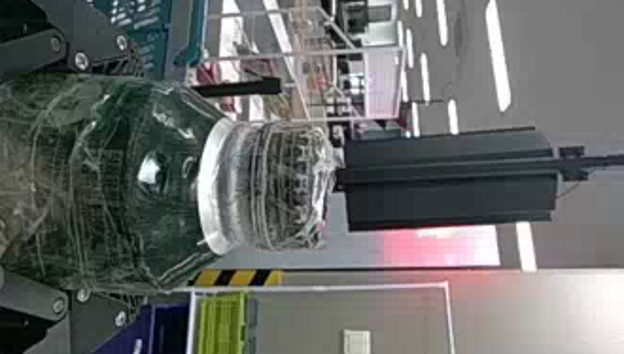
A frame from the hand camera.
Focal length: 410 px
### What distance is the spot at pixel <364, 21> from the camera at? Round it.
Looks like 1002 centimeters.

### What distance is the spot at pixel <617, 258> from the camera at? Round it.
Looks like 237 centimeters.

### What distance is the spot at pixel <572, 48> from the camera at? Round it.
Looks like 310 centimeters.

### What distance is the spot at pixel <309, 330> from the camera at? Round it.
Looks like 202 centimeters.

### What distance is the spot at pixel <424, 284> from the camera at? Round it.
Looks like 184 centimeters.

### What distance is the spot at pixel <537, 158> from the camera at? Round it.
Looks like 133 centimeters.

